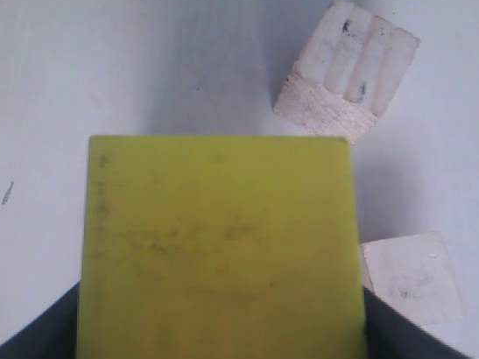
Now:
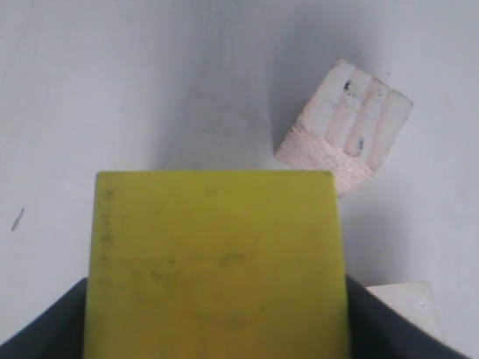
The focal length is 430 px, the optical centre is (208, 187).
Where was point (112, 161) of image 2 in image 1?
[101, 127]
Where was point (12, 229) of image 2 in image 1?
[3, 203]
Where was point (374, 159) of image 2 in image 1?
[377, 104]
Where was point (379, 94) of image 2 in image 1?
[382, 32]
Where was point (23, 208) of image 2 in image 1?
[12, 181]
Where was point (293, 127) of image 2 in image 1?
[289, 75]
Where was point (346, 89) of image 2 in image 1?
[345, 30]
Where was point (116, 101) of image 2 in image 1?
[102, 63]
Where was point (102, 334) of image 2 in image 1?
moved
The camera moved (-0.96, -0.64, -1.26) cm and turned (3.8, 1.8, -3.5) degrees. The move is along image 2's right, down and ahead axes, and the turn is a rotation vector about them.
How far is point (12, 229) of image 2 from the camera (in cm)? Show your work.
Match in image 1: (3, 203)
Lens distortion: small
Without the rotation = (3, 203) rotated by (-3.8, -1.8, 3.5) degrees = (-16, 219)
Disparity in x = -16 - 12 = -28 px
Pixels from centre = -16 - 208 = -224 px
Depth = (focal length * move right - pixels from centre * move ahead) / disparity = (430 * (-0.96) - (-224) * (-1.26)) / (-28) = (-412.8 - 282.24) / (-28) = -695.04 / (-28) = 24.8 cm
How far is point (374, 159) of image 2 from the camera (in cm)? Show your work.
Match in image 1: (377, 104)
Lens distortion: small
Without the rotation = (377, 104) rotated by (-3.8, -1.8, 3.5) degrees = (364, 144)
Disparity in y = 144 - 159 = -15 px
Pixels from centre = 144 - 187 = -43 px
Depth = (focal length * move down - pixels from centre * move ahead) / disparity = (430 * (-0.64) - (-43) * (-1.26)) / (-15) = (-275.2 - 54.18) / (-15) = -329.38 / (-15) = 22.0 cm
